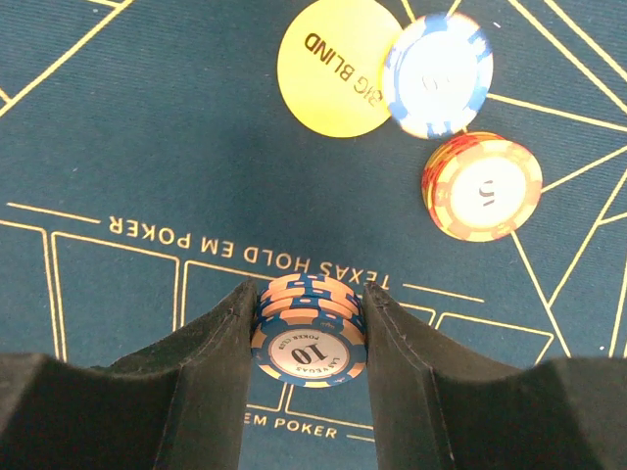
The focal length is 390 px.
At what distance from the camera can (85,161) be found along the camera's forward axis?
0.160m

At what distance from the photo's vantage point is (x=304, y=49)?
0.137 metres

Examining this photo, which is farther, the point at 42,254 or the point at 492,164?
the point at 42,254

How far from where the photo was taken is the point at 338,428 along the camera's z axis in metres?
0.226

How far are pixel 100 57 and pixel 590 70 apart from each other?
18.1 cm

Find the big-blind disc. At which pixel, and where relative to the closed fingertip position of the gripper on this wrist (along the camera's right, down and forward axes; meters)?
(334,68), offset (0.009, -0.082, -0.011)

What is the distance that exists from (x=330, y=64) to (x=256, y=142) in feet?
0.135

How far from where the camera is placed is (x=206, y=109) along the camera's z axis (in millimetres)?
149

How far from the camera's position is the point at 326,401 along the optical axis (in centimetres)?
21.7

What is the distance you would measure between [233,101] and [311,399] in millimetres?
162

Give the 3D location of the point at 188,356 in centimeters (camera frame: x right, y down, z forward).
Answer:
(-2.5, 2.4, 7.7)

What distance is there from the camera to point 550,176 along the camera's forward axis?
0.512 ft

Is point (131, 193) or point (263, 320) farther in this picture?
point (131, 193)

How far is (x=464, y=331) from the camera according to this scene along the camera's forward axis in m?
0.192

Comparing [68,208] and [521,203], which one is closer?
[521,203]

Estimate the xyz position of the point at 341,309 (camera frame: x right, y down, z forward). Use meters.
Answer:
(0.009, 0.023, 0.124)

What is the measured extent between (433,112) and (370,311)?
71 millimetres

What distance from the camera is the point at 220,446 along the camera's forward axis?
0.090 meters
